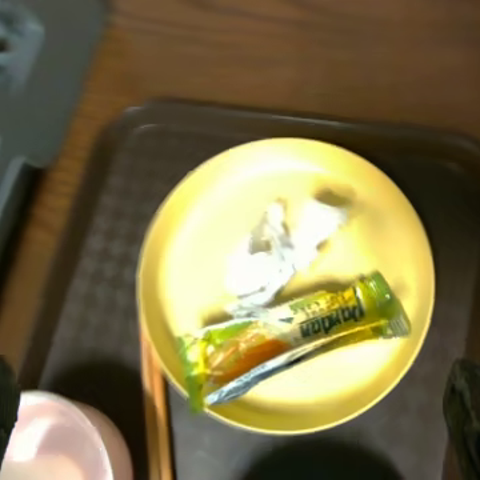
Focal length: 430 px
Q: Direction in the image for moving the yellow plate seen at (202, 228) to the green-and-yellow wrapper? Answer up or down.
A: Down.
Q: To avoid a collision with the green-and-yellow wrapper, should the gripper sidestep left or right?
A: Left.
Q: Which direction, right or left, would a robot push the yellow plate seen at (202, 228) to get it to the green-and-yellow wrapper?
A: Right.
Q: In the direction the gripper is pointing, would moving 6 inches take the fingertips beyond the yellow plate seen at (202, 228)? Write 1 for yes and 0 for no.
A: 0
Q: Does moving the gripper forward 4 inches result in the fingertips passing the green-and-yellow wrapper? Write 1 for yes and 0 for no.
A: 0
